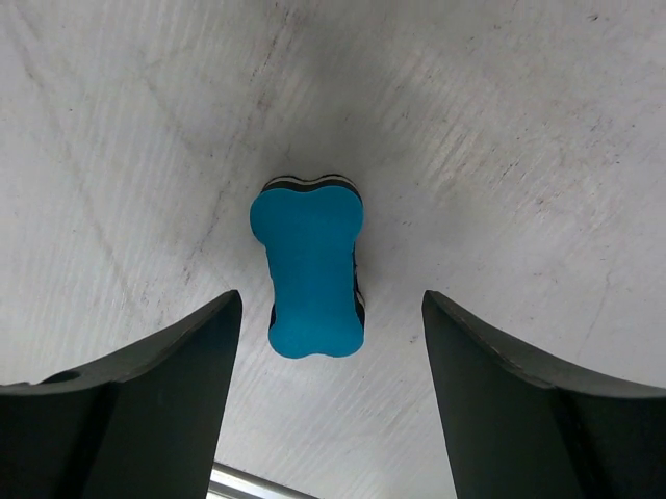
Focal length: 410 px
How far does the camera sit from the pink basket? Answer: no pink basket in this image
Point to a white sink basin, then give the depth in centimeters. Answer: not in this picture
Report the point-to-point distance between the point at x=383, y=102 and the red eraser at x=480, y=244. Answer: red eraser not found
